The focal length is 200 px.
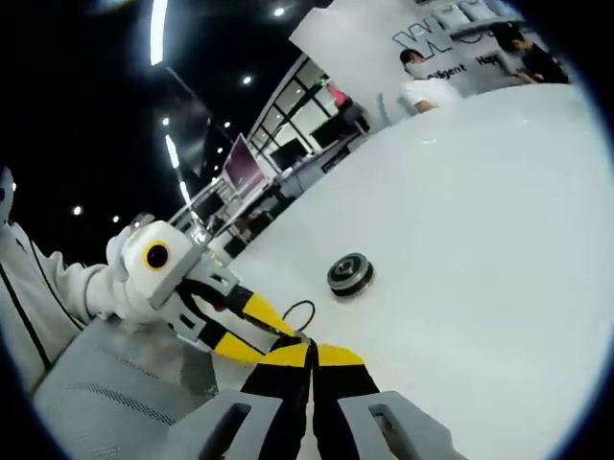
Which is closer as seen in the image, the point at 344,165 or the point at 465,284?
the point at 465,284

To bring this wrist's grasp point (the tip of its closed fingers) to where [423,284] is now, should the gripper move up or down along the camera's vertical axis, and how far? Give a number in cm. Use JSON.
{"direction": "up", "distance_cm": 3.1}

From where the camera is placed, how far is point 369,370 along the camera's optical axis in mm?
106

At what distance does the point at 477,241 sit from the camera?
12.0cm

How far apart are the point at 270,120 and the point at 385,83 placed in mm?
3154

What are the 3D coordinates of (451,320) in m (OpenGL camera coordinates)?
(0.087, -0.047, -0.095)

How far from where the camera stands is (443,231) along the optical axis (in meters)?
0.16

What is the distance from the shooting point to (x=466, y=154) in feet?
0.72

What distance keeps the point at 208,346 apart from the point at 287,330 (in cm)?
6.8

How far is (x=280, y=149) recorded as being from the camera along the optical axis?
8.383 ft

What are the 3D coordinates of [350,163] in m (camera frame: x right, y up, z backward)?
(0.149, 0.290, -0.684)

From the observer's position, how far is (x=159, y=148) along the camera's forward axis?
92.37 inches

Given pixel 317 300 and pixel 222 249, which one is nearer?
pixel 317 300

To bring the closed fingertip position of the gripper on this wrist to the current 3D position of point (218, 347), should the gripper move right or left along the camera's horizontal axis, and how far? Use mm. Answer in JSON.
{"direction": "left", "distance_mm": 76}

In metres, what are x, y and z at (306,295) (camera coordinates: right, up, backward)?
(-0.003, -0.058, -0.219)

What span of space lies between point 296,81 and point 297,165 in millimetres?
1751

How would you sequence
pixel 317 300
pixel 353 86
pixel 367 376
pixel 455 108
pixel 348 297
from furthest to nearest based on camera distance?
pixel 353 86
pixel 455 108
pixel 317 300
pixel 348 297
pixel 367 376

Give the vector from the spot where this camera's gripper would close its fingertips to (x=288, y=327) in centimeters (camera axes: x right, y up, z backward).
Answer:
(-2.1, -0.5, -2.4)

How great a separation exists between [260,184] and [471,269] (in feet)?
2.56

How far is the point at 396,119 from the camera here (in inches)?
63.98

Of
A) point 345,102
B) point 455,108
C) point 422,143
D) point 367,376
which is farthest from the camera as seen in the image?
point 345,102

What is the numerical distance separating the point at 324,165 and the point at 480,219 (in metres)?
2.14

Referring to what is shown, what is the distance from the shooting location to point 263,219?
3.76 m

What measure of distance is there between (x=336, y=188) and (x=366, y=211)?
238 mm

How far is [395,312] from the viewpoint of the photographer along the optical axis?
0.427 ft

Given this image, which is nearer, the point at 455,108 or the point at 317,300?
the point at 317,300

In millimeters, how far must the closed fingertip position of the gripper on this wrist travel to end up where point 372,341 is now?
40
